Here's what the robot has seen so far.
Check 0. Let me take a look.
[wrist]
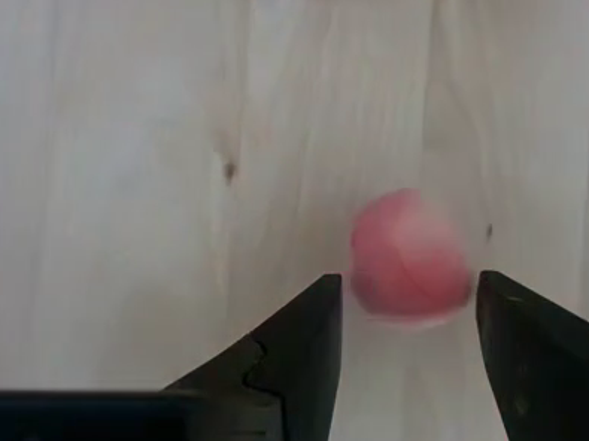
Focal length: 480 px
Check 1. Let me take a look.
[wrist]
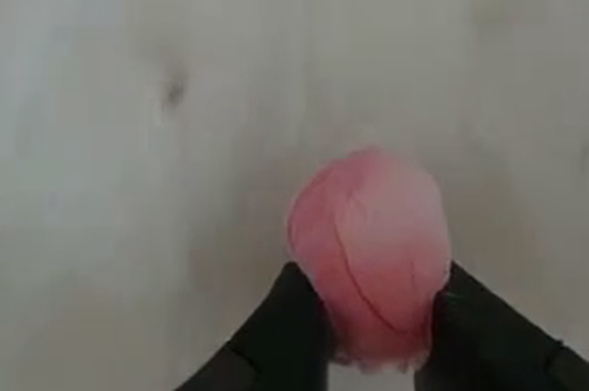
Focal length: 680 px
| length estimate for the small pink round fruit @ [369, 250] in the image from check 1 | 0.03 metres |
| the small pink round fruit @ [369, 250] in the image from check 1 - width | 0.02 metres |
